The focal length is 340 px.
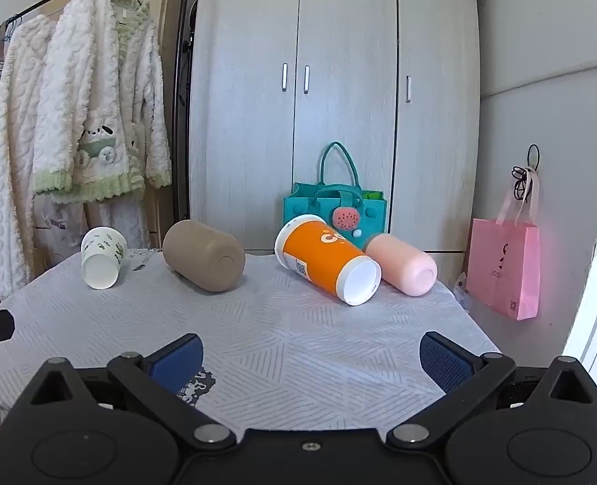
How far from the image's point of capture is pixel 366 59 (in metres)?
1.02

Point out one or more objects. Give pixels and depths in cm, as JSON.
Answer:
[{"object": "teal handbag", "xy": [338, 211], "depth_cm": 93.3}, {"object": "pink cup", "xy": [401, 263], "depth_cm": 41.0}, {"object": "tan cup", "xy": [204, 256], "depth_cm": 38.1}, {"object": "pink paper bag", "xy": [505, 268], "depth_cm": 84.9}, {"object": "grey wardrobe", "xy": [333, 94], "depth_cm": 105.2}]

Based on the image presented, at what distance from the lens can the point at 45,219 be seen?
1.17 metres

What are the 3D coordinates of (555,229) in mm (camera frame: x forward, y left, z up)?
(717, -691, 46)

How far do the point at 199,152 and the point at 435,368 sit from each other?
3.577 ft

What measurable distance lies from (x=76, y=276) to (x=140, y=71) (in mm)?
756

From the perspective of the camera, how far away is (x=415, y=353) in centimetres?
29.5

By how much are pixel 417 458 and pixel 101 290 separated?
44.0 centimetres

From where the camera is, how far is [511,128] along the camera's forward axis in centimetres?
93.1

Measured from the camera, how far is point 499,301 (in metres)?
0.86

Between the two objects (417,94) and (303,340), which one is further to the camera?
(417,94)

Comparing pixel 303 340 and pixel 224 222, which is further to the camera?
pixel 224 222

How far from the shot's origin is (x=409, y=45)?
101.4 cm

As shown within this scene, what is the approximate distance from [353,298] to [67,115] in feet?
2.45

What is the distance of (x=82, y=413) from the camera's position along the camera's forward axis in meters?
0.05

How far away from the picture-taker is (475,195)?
119.7 centimetres

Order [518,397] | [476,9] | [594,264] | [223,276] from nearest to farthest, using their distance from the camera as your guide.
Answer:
[518,397]
[223,276]
[594,264]
[476,9]

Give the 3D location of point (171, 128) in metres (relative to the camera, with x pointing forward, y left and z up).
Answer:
(1.099, 0.455, 0.412)
